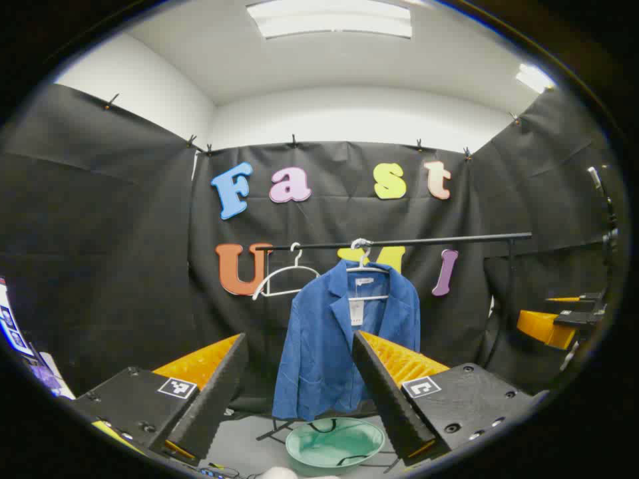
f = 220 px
camera-nearest of the black rail seen at x=408, y=242 and point x=219, y=154 = the black rail seen at x=408, y=242
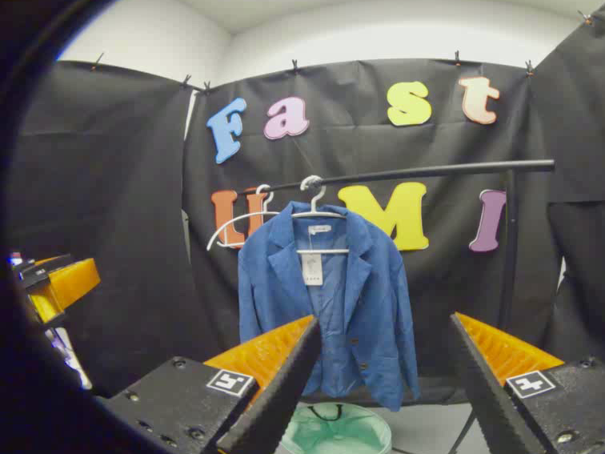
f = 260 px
camera-nearest of the jacket seen at x=332, y=309 and the rail seen at x=416, y=171 = the rail
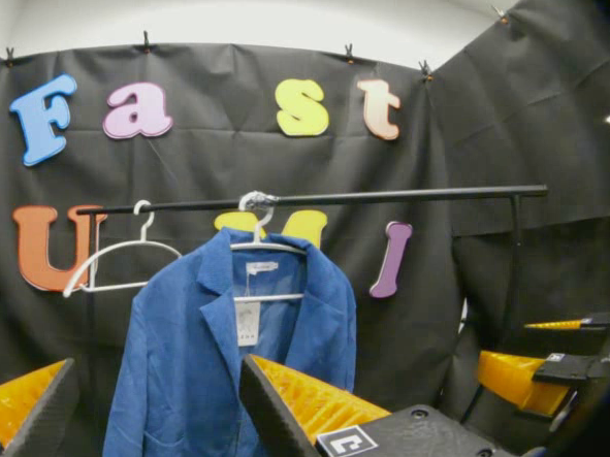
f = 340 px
camera-nearest of the blue jacket seen at x=216, y=368 and point x=215, y=124 = the blue jacket seen at x=216, y=368
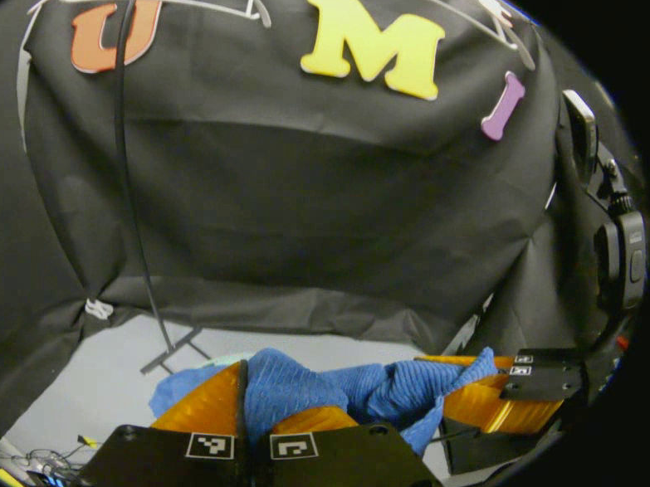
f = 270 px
camera-nearest of point x=312, y=247 and point x=165, y=91 = point x=165, y=91
